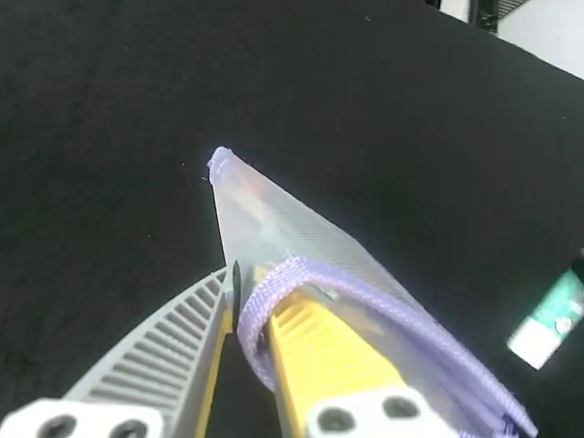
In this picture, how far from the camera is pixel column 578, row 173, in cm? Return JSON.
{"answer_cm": 43.0}
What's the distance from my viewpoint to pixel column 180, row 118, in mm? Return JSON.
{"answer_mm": 332}
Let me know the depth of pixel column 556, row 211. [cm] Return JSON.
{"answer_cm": 41.3}
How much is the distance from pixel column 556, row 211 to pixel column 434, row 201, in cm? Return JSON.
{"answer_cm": 13.7}
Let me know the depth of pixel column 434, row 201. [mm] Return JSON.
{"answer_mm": 379}
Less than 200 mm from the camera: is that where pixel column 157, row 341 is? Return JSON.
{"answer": true}
